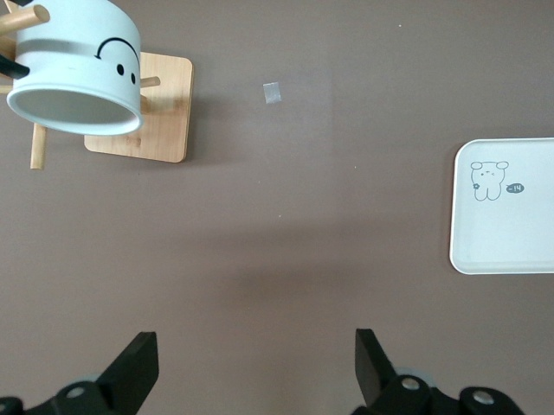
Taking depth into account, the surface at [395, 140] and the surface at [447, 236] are 18.1 cm apart.
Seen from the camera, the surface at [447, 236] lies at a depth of 54.9 cm.
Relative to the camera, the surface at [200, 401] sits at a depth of 60.4 cm.
